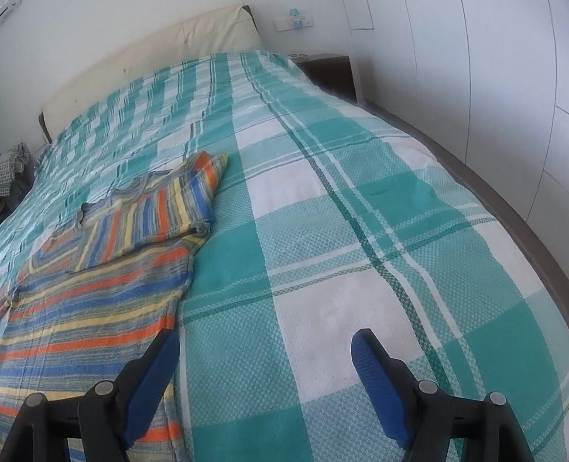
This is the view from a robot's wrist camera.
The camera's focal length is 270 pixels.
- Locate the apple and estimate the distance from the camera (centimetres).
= not in view
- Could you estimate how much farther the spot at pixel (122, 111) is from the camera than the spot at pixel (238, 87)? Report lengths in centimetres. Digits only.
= 23.9
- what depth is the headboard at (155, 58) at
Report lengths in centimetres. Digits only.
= 126.5
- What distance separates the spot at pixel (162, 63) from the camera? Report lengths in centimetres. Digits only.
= 129.2
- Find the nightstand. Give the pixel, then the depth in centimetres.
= (329, 71), 137.8 centimetres
